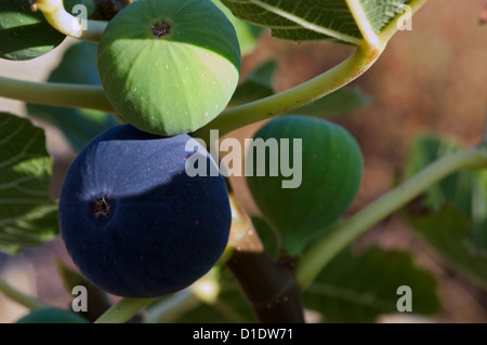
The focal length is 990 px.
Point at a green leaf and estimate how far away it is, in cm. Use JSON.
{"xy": [370, 287], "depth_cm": 43.7}
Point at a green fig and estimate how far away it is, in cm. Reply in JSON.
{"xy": [311, 181], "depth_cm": 34.2}
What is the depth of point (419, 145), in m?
0.51
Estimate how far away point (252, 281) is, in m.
0.33
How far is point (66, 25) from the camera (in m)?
0.27
